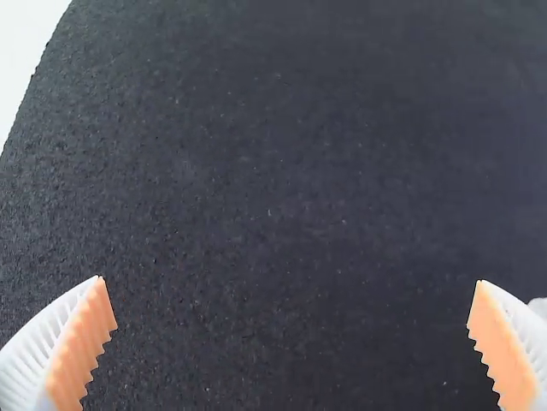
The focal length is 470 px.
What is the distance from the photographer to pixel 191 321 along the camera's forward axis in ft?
0.70

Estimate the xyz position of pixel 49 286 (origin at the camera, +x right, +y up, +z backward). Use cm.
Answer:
(-12.3, -3.6, -20.4)

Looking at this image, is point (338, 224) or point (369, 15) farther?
point (369, 15)

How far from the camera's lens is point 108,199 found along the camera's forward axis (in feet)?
0.78

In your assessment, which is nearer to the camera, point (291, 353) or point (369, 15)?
point (291, 353)

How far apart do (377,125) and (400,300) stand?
0.402 feet

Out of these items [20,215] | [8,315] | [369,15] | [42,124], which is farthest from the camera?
[369,15]

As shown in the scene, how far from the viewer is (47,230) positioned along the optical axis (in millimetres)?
219

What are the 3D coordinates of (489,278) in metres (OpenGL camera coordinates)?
(0.117, -0.039, -0.259)

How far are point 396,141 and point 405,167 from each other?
0.070 feet

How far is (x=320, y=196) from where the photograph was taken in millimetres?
265

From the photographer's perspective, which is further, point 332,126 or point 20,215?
point 332,126

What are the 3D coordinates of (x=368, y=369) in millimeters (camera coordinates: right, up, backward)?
(36, -76, -218)

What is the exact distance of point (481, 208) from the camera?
28.7 cm

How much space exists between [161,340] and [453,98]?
0.28 meters

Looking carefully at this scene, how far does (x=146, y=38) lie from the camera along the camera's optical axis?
12.20 inches

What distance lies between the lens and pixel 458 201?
0.938 feet

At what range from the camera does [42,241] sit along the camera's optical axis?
0.706ft

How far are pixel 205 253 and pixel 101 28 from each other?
0.21 m

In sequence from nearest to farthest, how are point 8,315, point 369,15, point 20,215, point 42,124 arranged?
1. point 8,315
2. point 20,215
3. point 42,124
4. point 369,15

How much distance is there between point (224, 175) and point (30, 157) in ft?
0.40

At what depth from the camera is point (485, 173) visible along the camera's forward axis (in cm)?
30.5

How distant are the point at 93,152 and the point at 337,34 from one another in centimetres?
21.2
